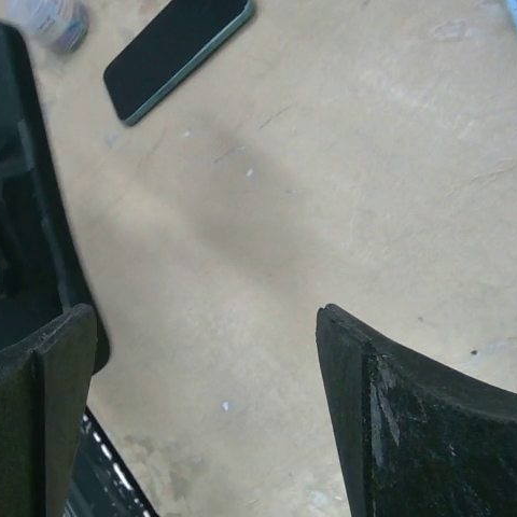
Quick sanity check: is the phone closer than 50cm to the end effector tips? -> Yep.
